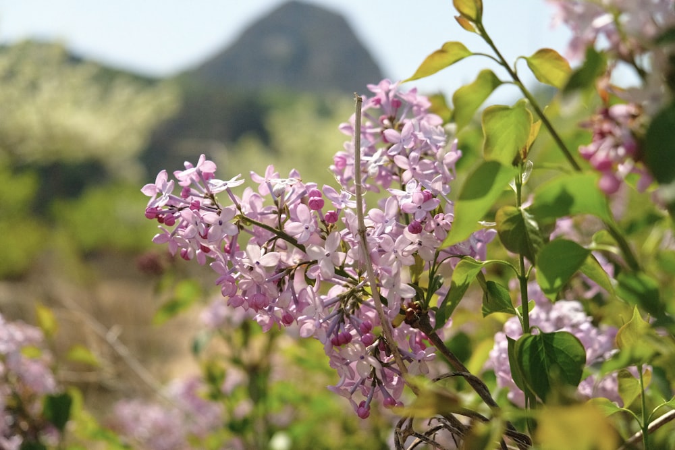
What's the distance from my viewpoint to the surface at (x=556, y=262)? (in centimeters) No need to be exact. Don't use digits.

thirty-five centimetres

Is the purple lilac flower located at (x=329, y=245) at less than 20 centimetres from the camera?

no

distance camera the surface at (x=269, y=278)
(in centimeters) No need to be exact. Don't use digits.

forty-two centimetres

